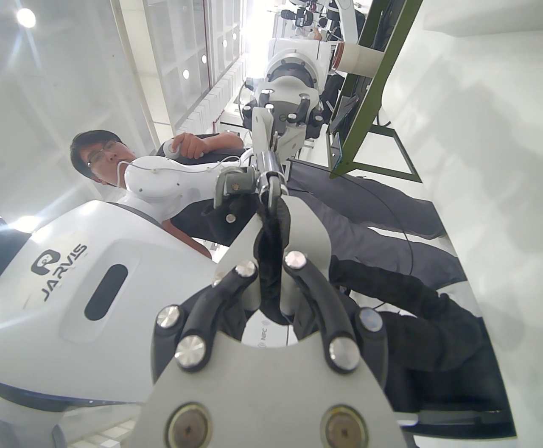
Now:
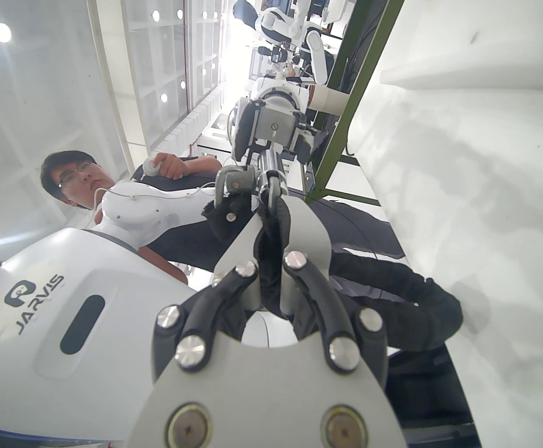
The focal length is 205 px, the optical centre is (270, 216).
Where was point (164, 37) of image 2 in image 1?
[184, 9]
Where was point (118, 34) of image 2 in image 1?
[138, 10]
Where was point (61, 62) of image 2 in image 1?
[85, 43]
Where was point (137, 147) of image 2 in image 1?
[163, 126]
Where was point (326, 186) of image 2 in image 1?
[354, 159]
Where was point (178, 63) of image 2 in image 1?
[199, 36]
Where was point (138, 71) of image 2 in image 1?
[160, 47]
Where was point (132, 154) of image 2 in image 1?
[158, 133]
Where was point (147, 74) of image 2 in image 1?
[168, 50]
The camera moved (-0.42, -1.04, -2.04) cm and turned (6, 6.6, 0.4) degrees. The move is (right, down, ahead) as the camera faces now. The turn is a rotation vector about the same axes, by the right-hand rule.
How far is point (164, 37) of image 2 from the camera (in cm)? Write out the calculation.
In image 1: (184, 9)
Lens distortion: too large to triangulate
Depth ≈ 466.3 cm
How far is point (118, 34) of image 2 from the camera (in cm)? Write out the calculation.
In image 1: (138, 10)
Lens distortion: too large to triangulate
Depth ≈ 342.6 cm
